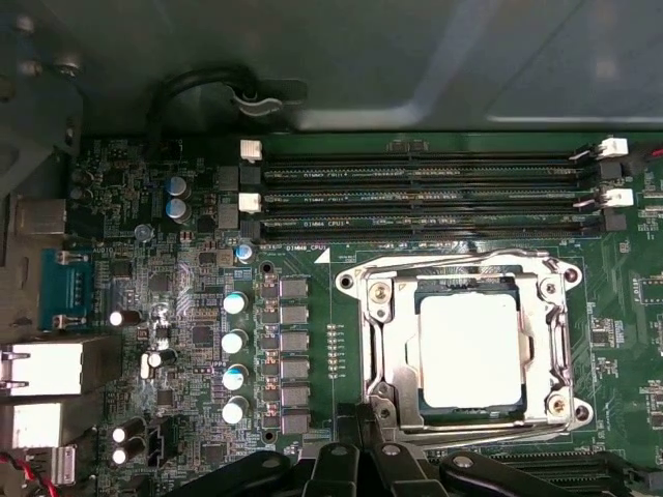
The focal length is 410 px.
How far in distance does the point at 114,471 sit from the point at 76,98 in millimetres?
136

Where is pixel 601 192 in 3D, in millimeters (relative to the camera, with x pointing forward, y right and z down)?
(160, 106, -24)

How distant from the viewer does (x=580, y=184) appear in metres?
0.169

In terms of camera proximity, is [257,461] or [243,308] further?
[243,308]

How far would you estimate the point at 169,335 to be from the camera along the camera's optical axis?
6.35 inches

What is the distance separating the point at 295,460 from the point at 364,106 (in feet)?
0.462

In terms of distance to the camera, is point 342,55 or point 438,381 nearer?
point 342,55

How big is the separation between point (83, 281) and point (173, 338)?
1.64 inches

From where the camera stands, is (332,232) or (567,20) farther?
(332,232)

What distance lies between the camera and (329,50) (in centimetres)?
12.4

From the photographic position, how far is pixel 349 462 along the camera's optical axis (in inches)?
3.88

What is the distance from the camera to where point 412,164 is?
6.74 inches

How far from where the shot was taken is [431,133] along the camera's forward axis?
17.4cm

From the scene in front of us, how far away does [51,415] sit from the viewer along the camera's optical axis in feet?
0.432

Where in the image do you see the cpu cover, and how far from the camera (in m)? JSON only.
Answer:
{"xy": [393, 343], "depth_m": 0.159}

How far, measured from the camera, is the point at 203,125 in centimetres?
16.6

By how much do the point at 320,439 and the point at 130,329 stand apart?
0.087 meters

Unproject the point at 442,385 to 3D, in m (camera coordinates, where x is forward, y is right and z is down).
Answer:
(0.156, 0.042, 0.051)
